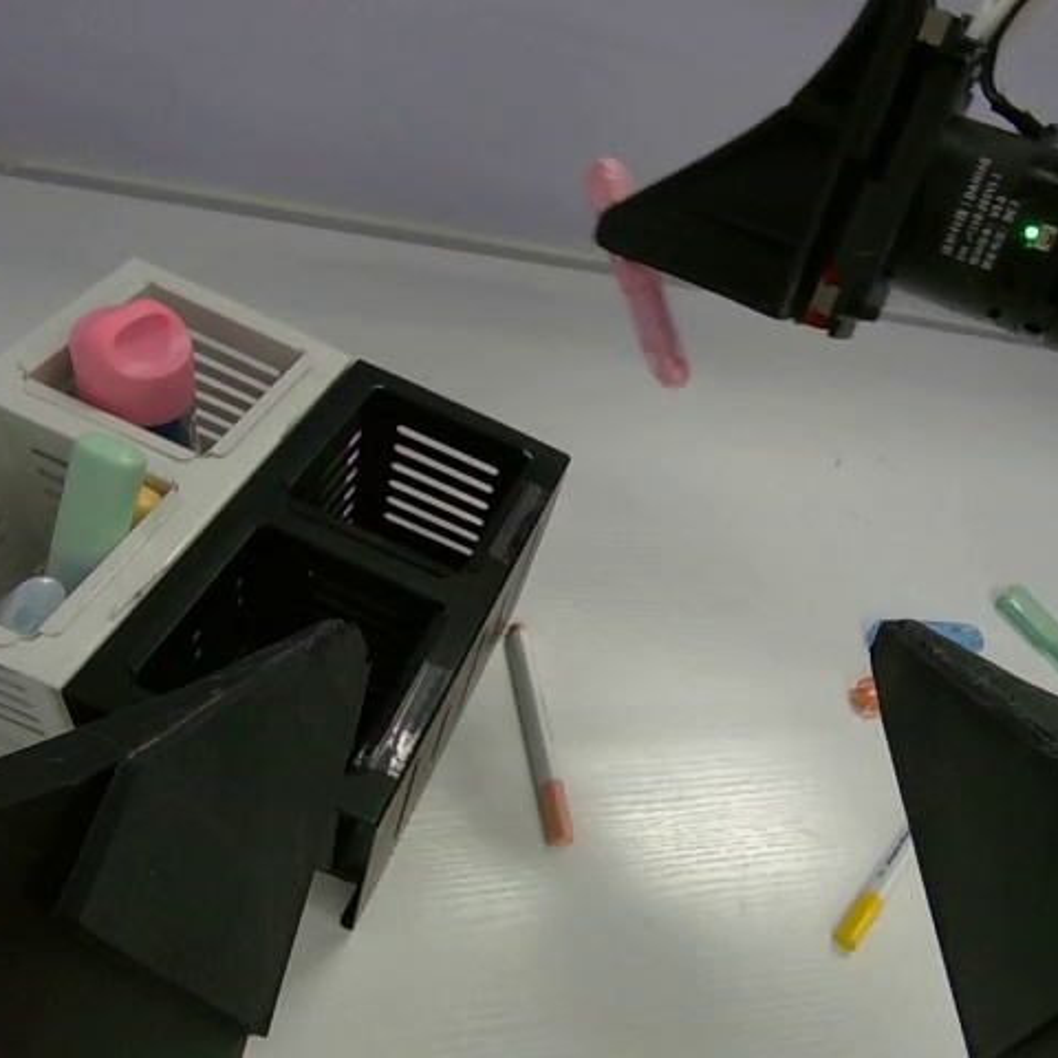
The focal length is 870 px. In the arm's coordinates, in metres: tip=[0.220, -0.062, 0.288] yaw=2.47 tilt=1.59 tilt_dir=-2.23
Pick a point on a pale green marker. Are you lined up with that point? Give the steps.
Pale green marker: at (98, 497)
Where the gripper would land if it went straight down: (427, 1006)
Offset right in the picture: about -0.146 m
Offset up in the picture: about 0.114 m
Picture right, in the arm's axes = (cos(yaw), sin(yaw)) = (cos(2.47), sin(2.47)) = (-0.783, 0.622)
Picture up, in the arm's axes = (-sin(yaw), cos(yaw)) = (-0.622, -0.783)
Move = offset right * picture right + offset up * picture up = -0.146 * (-0.783, 0.622) + 0.114 * (-0.622, -0.783) = (0.043, -0.180) m
Goal = tip + move = (0.220, -0.062) + (0.043, -0.180) = (0.263, -0.242) m
Length of the move = sqrt(0.043^2 + (-0.180)^2) = 0.185 m
Lined up (within 0.02 m)? 0.185 >= 0.02, so no
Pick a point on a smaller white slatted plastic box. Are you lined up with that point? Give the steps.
Smaller white slatted plastic box: at (5, 662)
Where the gripper would land if it went straight down: (427, 1006)
Offset right in the picture: about -0.153 m
Offset up in the picture: about 0.057 m
Picture right, in the arm's axes = (cos(yaw), sin(yaw)) = (cos(2.47), sin(2.47)) = (-0.783, 0.622)
Picture up, in the arm's axes = (-sin(yaw), cos(yaw)) = (-0.622, -0.783)
Move = offset right * picture right + offset up * picture up = -0.153 * (-0.783, 0.622) + 0.057 * (-0.622, -0.783) = (0.084, -0.140) m
Goal = tip + move = (0.220, -0.062) + (0.084, -0.140) = (0.304, -0.202) m
Length of the move = sqrt(0.084^2 + (-0.140)^2) = 0.163 m
Lined up (within 0.02 m)? 0.163 >= 0.02, so no
